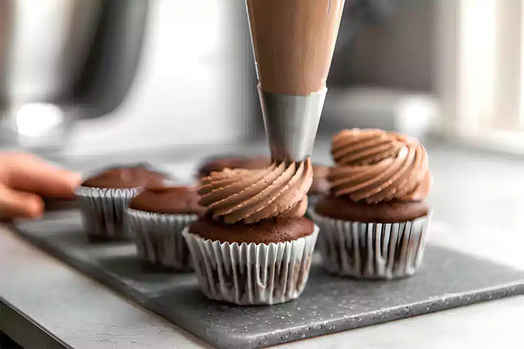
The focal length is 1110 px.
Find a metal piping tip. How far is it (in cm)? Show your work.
Location: (291, 123)
Endpoints: (289, 160), (293, 95)
Size in the image = √((293 − 289)² + (160 − 95)²) = 65 px
True size ≈ 3.4 cm
Distance = focal length × true size ÷ size in the image = 1110 × 3.4 ÷ 65 = 58.1 cm
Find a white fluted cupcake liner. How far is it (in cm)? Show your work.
Location: (251, 269)
Endpoints: (194, 267), (309, 270)
Size in the image = √((309 − 194)² + (270 − 267)²) = 115 px
True size ≈ 6.1 cm
Distance = focal length × true size ÷ size in the image = 1110 × 6.1 ÷ 115 = 58.9 cm
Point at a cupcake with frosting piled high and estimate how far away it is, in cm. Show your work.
Location: (375, 205)
Endpoints: (367, 277), (382, 131)
Size in the image = √((382 − 367)² + (277 − 131)²) = 147 px
True size ≈ 8.4 cm
Distance = focal length × true size ÷ size in the image = 1110 × 8.4 ÷ 147 = 63.4 cm
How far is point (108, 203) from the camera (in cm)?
71.9
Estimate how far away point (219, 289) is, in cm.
58.4
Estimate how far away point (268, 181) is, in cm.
57.6
